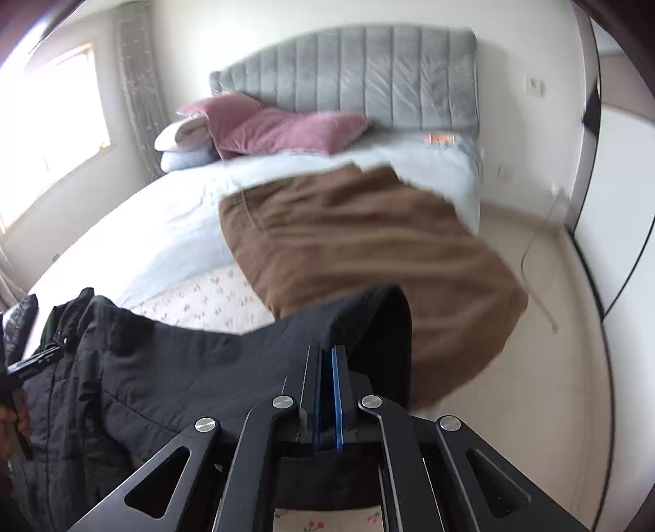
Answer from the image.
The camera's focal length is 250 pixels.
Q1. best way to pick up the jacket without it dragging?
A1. Grip near the collar, lift slowly

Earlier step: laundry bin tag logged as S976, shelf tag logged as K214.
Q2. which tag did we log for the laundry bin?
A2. The laundry bin tag was logged as S976.

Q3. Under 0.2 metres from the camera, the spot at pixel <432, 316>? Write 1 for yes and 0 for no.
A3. 0

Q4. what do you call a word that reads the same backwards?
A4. A palindrome

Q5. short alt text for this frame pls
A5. Gripper over clothes on an unmade bed

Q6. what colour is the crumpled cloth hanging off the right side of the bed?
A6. It's brown.

